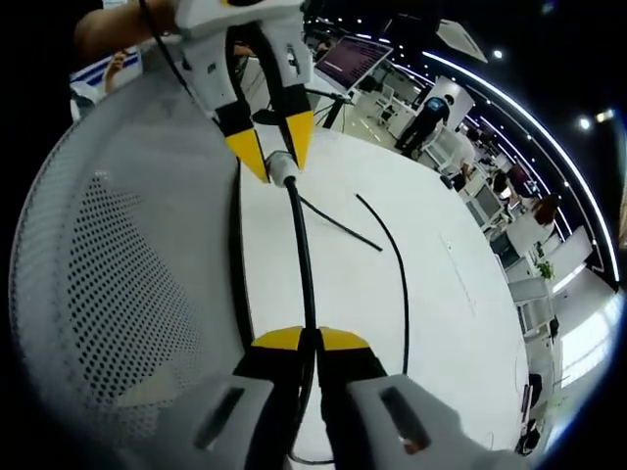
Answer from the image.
Guess how far the spot located at (282, 171) is from the lens.

about 0.14 m

Could you check which is nearer to the camera, the spot at pixel (246, 313) or the spot at pixel (400, 125)?

the spot at pixel (246, 313)

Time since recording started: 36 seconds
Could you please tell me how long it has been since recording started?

36 seconds

which is nearer, the spot at pixel (361, 250) or the spot at pixel (430, 162)

the spot at pixel (361, 250)

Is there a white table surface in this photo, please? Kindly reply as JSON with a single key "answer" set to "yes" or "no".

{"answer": "yes"}

Give me the direct distance from the spot located at (282, 171) to the spot at pixel (246, 313).

about 0.19 m

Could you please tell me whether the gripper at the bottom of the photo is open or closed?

The gripper at the bottom is closed, with its yellow-marked jaws pinched together around a black cable.

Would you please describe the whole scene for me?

Two grippers with yellow-marked jaws are holding a black cable above a white table, where more thin dark cable-like pieces can be seen. A pale mesh-sided container is on the left. In the background is an office with people, desks, screens and bright strip lights on a dark ceiling.

